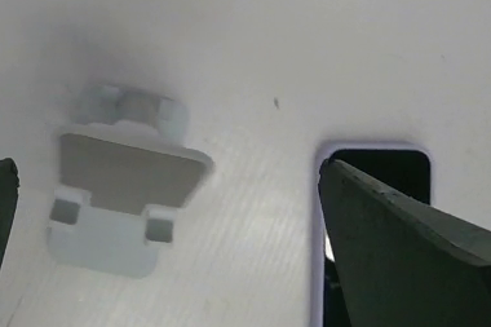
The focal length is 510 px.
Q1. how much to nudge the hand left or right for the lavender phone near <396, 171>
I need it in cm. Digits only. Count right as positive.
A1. 14.3

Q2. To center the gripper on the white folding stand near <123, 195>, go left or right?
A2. left

